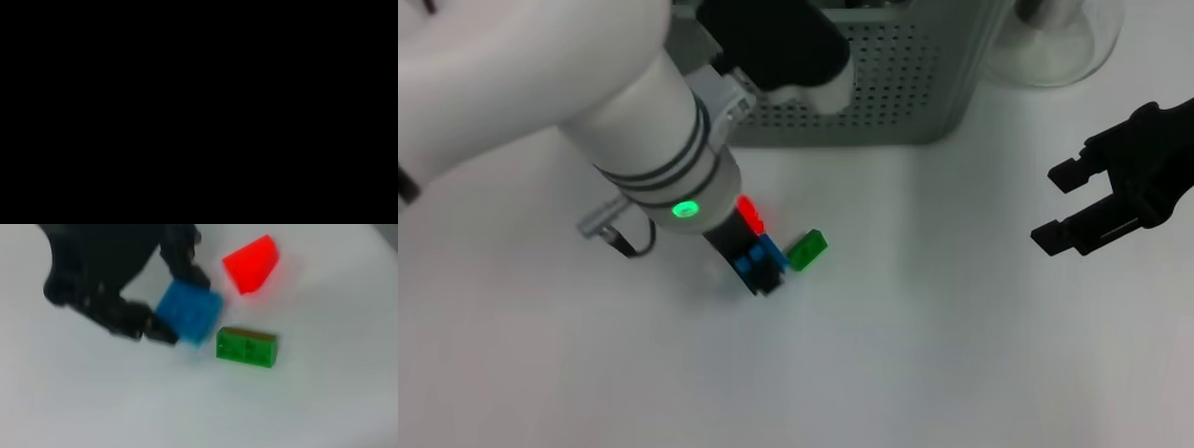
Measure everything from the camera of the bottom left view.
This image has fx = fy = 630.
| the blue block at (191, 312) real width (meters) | 0.033 |
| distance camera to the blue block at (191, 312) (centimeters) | 34.9 |
